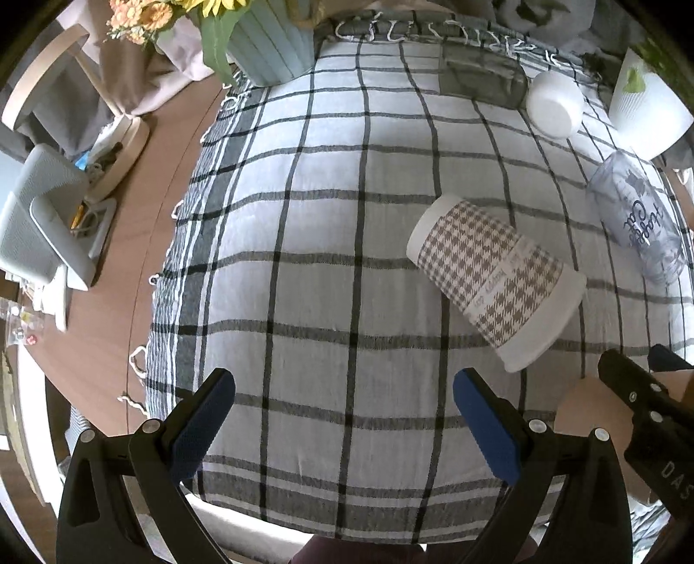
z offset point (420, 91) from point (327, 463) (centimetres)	6.6
